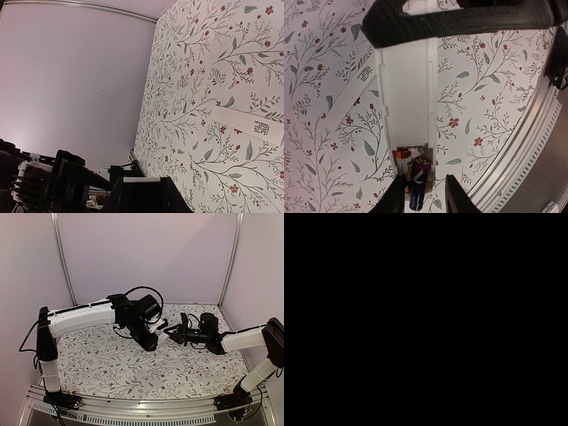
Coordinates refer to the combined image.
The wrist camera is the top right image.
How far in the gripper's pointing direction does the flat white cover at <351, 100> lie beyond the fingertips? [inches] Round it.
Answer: 6 in
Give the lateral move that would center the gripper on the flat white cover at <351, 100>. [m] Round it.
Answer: 0.12 m to the left
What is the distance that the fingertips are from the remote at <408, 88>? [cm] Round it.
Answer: 6 cm
